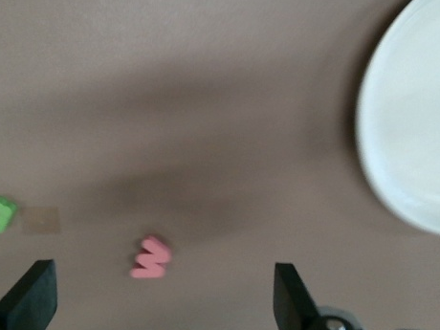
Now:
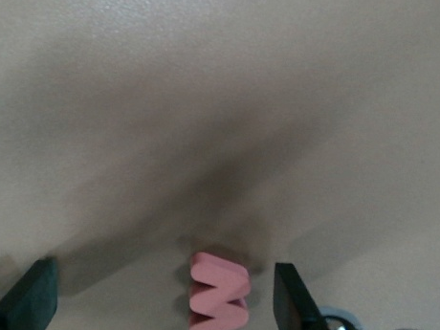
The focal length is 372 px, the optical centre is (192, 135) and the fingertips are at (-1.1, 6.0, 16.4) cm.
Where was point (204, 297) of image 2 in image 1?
[145, 257]
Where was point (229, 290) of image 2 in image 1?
[158, 257]
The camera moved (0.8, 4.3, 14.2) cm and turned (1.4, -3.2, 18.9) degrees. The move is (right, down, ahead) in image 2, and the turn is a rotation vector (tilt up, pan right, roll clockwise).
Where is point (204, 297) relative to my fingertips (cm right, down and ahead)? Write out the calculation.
Match in image 1: (145, 257)
Lens distortion: small
With the camera's turn undone = (145, 257) rotated by (-1.4, 3.2, -18.9) degrees = (209, 272)
Parallax in y = 272 − 297 = -25 px
Pixels from centre = 272 − 135 = 137 px
Depth = (focal length × move down − pixels from centre × move ahead) ÷ parallax = (372 × 4.3 − 137 × 14.2) ÷ (-25) = (1599.6 − 1945.4) ÷ (-25) = -345.8 ÷ (-25) = 13.8 cm
Right of the camera = (x − centre x) × depth ÷ focal length = (204 − 192) × 13.8 ÷ 372 = 0.4 cm
Down from the camera = (y − centre y) × depth ÷ focal length = (297 − 135) × 13.8 ÷ 372 = 6.0 cm
Offset = (right, down, depth) − fingertips = (0.4, 6.0, 13.8) − (-1.1, 6.0, 16.4) = (1.5, 0.0, -2.6) cm
Would the fingertips close on that exact spot? yes
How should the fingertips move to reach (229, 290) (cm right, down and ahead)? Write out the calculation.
Match in image 1: (158, 257)
Lens distortion: small, but there's too little parallax to triangulate reliably
Estimated depth ≈ 14.6 cm
Right of the camera = (x − centre x) × depth ÷ focal length = (229 − 192) × 14.6 ÷ 372 = 1.5 cm
Down from the camera = (y − centre y) × depth ÷ focal length = (290 − 135) × 14.6 ÷ 372 = 6.1 cm
Offset = (right, down, depth) − fingertips = (1.5, 6.1, 14.6) − (-1.1, 6.0, 16.4) = (2.6, 0.1, -1.8) cm
Would the fingertips close on that exact spot? maybe
